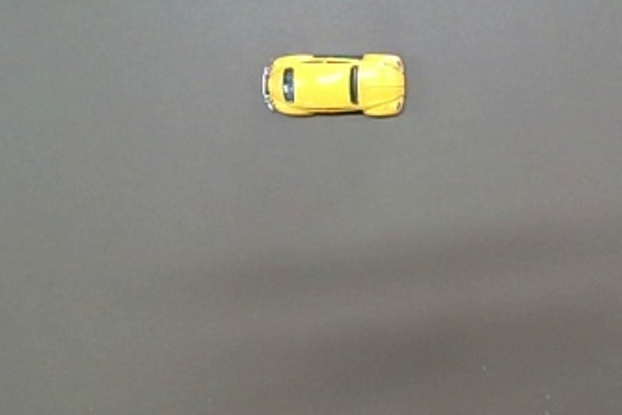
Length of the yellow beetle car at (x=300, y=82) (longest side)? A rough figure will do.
4 inches
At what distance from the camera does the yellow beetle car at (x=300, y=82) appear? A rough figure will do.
22 inches
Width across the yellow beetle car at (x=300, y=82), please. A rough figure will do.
2 inches
